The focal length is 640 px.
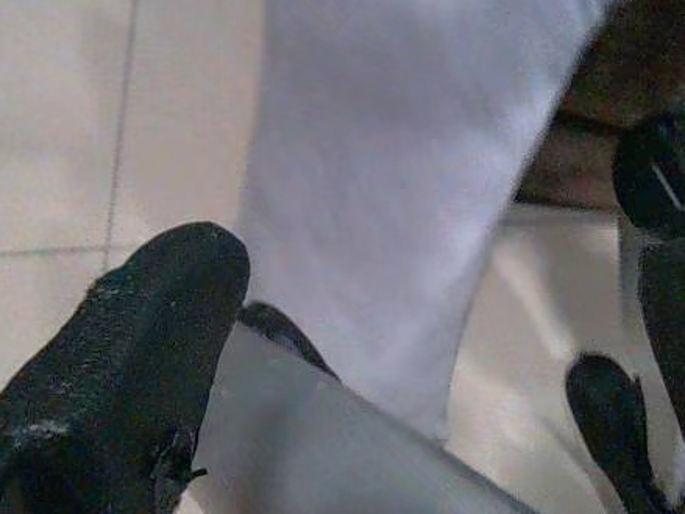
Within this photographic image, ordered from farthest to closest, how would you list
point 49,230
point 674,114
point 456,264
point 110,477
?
point 49,230, point 456,264, point 674,114, point 110,477

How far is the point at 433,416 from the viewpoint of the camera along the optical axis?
59.5 cm

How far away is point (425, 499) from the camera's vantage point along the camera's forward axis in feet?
0.572

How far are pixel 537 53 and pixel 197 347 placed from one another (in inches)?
13.60

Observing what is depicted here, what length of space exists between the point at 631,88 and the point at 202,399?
480 millimetres

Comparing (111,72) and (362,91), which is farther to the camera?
(111,72)

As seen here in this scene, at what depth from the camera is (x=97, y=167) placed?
69.4 cm

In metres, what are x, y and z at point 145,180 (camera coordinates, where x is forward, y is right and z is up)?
(0.689, -0.209, 0.082)

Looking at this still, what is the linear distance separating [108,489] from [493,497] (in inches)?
5.31

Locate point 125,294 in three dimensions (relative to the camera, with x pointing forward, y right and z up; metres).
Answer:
(0.075, -0.025, -0.004)

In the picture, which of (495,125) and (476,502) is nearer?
(476,502)

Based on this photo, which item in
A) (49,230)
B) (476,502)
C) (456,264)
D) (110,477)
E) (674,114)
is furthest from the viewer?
(49,230)

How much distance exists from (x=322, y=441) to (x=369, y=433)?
0.015 metres

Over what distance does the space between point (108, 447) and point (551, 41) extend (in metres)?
0.366

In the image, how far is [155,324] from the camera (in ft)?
0.235

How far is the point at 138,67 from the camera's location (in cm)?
75.4

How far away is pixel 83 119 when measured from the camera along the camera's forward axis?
720 mm

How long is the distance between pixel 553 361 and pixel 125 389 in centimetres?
62.8

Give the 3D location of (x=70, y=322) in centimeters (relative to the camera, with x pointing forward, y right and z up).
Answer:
(7.2, -3.0, -0.7)

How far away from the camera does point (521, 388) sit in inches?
24.57

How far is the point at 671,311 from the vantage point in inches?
3.53

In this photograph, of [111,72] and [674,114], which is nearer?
[674,114]

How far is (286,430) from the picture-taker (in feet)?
0.678
